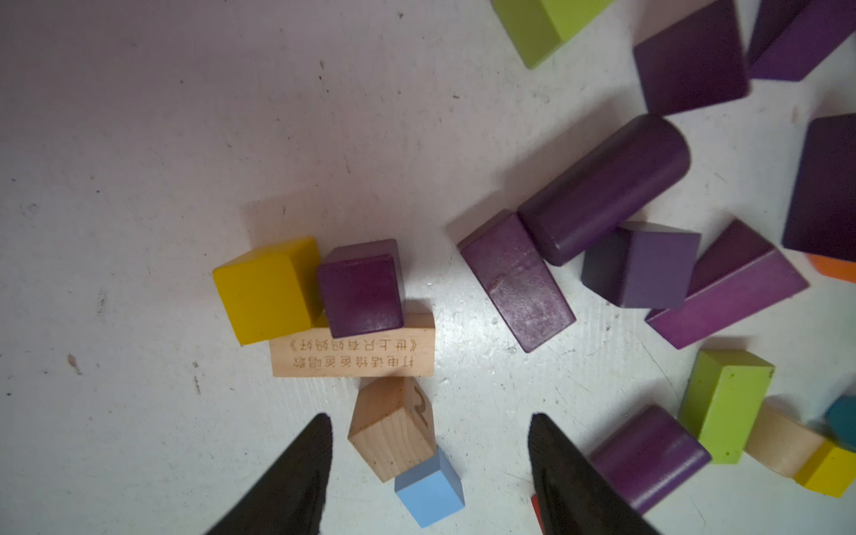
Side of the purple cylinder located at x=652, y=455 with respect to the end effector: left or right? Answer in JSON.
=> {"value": "right"}
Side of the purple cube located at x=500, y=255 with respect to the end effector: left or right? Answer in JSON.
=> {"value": "right"}
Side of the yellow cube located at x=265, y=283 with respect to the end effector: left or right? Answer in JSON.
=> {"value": "left"}
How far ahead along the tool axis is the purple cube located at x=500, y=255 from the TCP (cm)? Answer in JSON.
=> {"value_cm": 5.4}
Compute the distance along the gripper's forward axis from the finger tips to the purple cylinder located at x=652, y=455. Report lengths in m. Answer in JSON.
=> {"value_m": 0.033}
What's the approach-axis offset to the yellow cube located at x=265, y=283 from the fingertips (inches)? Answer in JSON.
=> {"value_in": 1.3}
